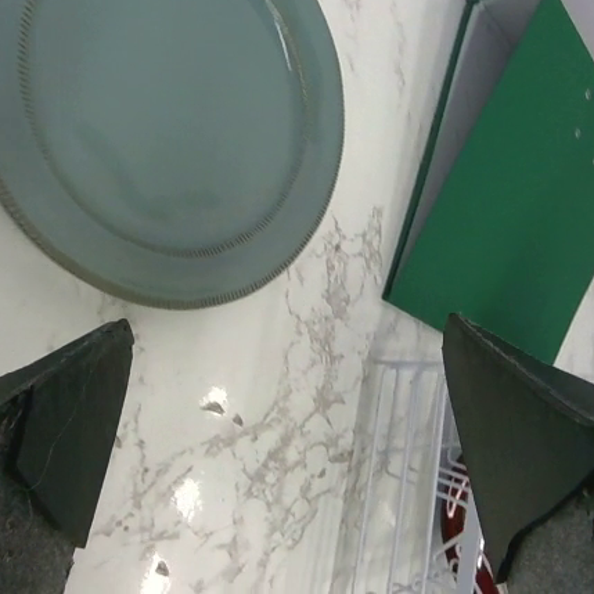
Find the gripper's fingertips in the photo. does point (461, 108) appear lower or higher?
Higher.
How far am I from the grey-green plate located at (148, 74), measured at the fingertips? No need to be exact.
7 inches.
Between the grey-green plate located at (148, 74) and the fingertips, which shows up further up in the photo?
The grey-green plate located at (148, 74).
